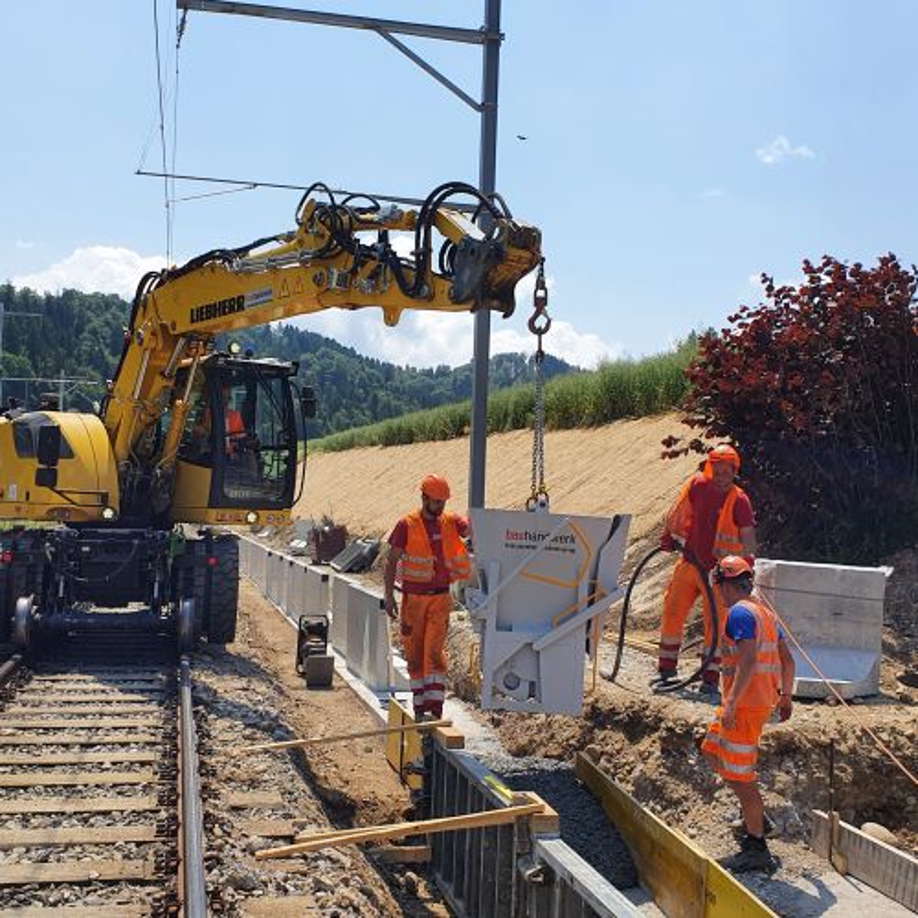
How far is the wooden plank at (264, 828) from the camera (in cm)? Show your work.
Opposite edges: (239, 828), (297, 828)
Physical span ≈ 35.2 cm
Span in pixels = 297 - 239 = 58 px
Focal length ≈ 1120 px
Depth = focal length · physical span / span in pixels = 1120 · 35.2 / 58 = 679.7 cm
